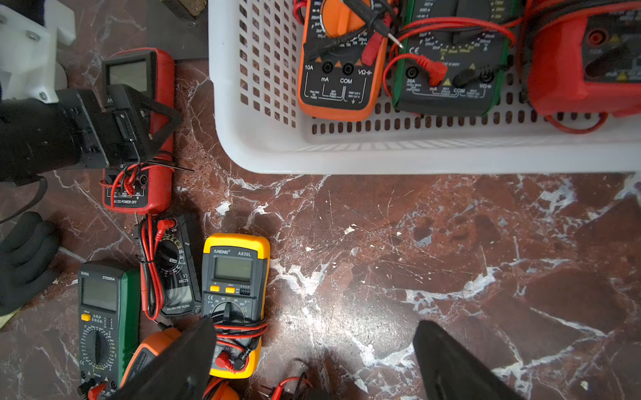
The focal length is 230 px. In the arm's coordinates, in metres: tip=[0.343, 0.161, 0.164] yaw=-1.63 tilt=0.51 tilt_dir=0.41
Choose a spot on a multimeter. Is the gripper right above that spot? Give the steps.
Multimeter: at (159, 86)
Where the gripper would land: (349, 249)
Offset right in the picture: about -0.222 m
Offset up in the picture: about 0.176 m
Picture right, in the arm's axes = (cos(yaw), sin(yaw)) = (cos(-1.63), sin(-1.63)) = (-0.059, -0.998)
Picture up, in the arm's axes = (-sin(yaw), cos(yaw)) = (0.998, -0.059)
Move = offset right * picture right + offset up * picture up = -0.222 * (-0.059, -0.998) + 0.176 * (0.998, -0.059) = (0.189, 0.211) m
Target = tip + move = (0.343, 0.161) + (0.189, 0.211) = (0.532, 0.372) m
Distance to move = sqrt(0.189^2 + 0.211^2) = 0.283 m
Lined up (within 0.02 m)? 0.283 >= 0.02, so no
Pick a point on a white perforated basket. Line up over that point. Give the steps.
White perforated basket: at (263, 149)
Where the gripper would land: (349, 249)
Offset right in the picture: about -0.055 m
Offset up in the picture: about 0.087 m
Picture right, in the arm's axes = (cos(yaw), sin(yaw)) = (cos(-1.63), sin(-1.63)) = (-0.059, -0.998)
Picture up, in the arm's axes = (-sin(yaw), cos(yaw)) = (0.998, -0.059)
Move = offset right * picture right + offset up * picture up = -0.055 * (-0.059, -0.998) + 0.087 * (0.998, -0.059) = (0.090, 0.050) m
Target = tip + move = (0.343, 0.161) + (0.090, 0.050) = (0.433, 0.211) m
Distance to move = sqrt(0.090^2 + 0.050^2) = 0.103 m
Lined up to begin with (within 0.02 m)? 0.103 >= 0.02, so no
